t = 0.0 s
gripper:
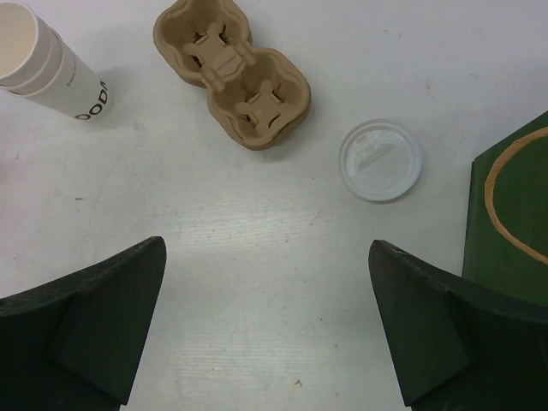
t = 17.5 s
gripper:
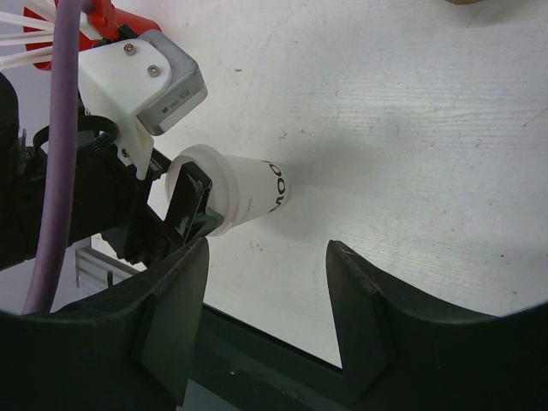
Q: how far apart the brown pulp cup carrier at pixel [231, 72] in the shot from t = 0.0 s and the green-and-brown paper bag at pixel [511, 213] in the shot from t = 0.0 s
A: around 0.310 m
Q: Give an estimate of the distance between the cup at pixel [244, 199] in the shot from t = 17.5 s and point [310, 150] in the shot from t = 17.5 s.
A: around 0.110 m
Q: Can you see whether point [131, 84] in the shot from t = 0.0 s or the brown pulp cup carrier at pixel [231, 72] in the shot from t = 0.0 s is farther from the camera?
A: point [131, 84] in the shot from t = 0.0 s
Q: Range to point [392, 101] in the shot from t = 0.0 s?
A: around 0.416 m
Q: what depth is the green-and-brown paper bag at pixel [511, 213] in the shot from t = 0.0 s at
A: around 0.272 m
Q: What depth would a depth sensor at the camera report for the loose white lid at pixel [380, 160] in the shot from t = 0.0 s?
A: around 0.396 m
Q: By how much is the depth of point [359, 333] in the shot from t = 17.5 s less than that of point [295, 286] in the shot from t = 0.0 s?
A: 0.310 m
